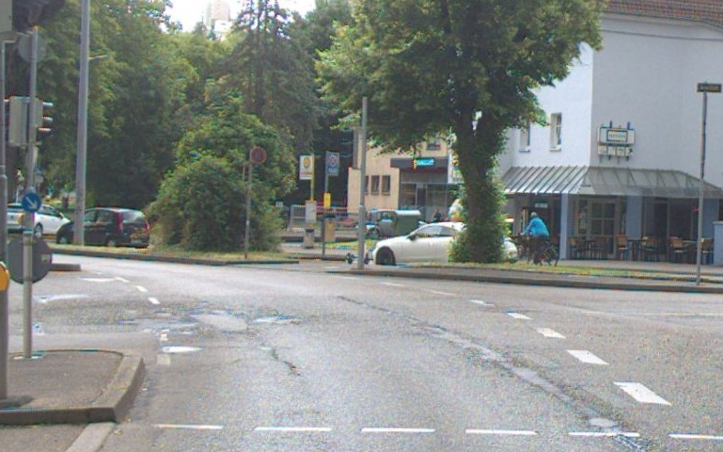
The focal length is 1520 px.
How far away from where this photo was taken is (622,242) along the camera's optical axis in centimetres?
5449

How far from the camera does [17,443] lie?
31.6ft

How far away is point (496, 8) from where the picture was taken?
1477 inches

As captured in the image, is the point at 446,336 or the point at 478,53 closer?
the point at 446,336

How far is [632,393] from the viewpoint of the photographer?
12.5 meters

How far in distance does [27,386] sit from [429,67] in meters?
28.0

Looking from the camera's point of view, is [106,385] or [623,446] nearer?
[623,446]

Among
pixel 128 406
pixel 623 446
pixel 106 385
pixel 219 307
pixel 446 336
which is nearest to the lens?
pixel 623 446

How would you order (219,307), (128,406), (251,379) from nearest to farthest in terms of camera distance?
(128,406) → (251,379) → (219,307)

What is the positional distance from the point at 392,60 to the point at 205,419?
2691 cm

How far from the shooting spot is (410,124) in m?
38.7

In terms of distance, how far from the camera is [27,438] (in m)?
9.92

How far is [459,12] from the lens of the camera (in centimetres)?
3751

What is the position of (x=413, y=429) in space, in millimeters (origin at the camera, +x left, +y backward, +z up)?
(-349, -10304, -1307)

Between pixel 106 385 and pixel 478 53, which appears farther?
pixel 478 53

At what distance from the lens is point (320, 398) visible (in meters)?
12.0

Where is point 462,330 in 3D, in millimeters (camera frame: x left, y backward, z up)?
(-1236, -18810, -1227)

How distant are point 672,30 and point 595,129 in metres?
4.91

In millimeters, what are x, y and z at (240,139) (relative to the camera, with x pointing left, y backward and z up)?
(3478, -45251, 2392)

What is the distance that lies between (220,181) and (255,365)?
29.5 meters

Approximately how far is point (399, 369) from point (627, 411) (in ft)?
10.8

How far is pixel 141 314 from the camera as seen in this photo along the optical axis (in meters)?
21.0

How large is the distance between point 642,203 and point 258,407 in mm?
46541
